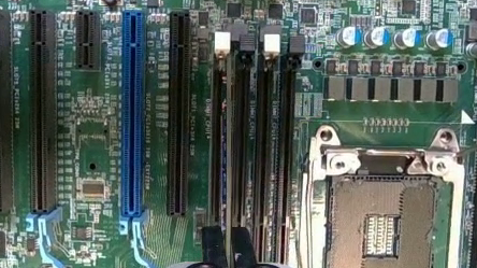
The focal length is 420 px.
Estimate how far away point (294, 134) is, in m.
0.195
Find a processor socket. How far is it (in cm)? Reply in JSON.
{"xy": [381, 223], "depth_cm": 19.7}
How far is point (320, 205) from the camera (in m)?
0.196
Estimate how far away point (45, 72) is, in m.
0.187
